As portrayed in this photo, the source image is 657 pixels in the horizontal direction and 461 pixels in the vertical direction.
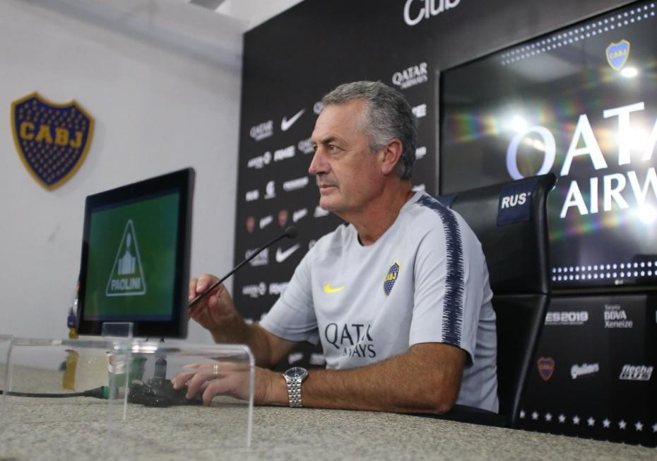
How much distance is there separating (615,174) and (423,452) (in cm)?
166

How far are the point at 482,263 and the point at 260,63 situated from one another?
3.04 m

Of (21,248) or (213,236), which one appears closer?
(21,248)

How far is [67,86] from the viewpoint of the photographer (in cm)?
355

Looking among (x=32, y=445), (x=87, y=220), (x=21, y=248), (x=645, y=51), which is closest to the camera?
(x=32, y=445)

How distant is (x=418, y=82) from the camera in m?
2.99

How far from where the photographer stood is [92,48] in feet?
12.0

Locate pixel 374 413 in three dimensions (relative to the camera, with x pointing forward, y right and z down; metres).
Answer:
(1.05, 0.07, 0.29)

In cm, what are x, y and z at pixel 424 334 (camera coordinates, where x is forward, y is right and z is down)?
(125, 18, 20)

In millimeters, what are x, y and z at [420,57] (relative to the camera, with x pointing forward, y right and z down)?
(3014, 427, -799)

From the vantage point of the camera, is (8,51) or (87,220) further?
(8,51)

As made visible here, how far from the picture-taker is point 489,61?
2561 millimetres

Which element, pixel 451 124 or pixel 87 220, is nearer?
pixel 87 220

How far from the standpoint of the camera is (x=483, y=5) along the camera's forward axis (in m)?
2.73

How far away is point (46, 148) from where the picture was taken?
3.44 metres

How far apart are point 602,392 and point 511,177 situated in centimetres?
80

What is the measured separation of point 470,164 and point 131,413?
2.05 metres

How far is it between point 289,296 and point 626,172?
112 centimetres

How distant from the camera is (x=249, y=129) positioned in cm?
411

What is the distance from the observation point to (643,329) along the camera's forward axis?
195 cm

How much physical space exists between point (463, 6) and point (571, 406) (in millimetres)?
1710

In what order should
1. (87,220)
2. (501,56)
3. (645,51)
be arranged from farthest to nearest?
1. (501,56)
2. (645,51)
3. (87,220)

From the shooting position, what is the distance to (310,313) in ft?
5.84
